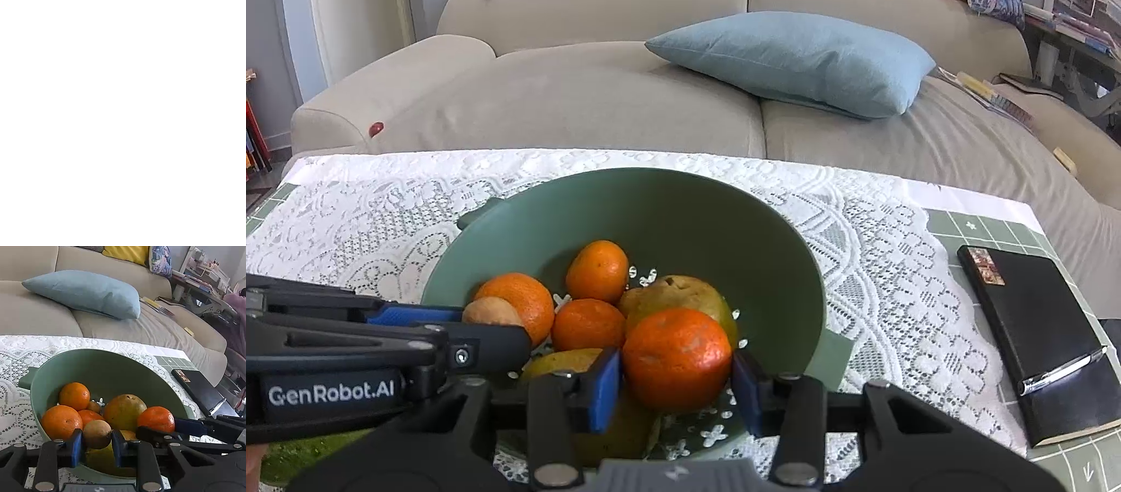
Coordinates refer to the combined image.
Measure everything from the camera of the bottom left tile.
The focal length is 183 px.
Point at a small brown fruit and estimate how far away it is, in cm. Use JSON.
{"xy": [97, 434], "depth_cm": 14.4}
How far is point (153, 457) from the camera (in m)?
0.084
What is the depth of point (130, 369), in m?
0.285
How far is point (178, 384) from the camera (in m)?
0.448
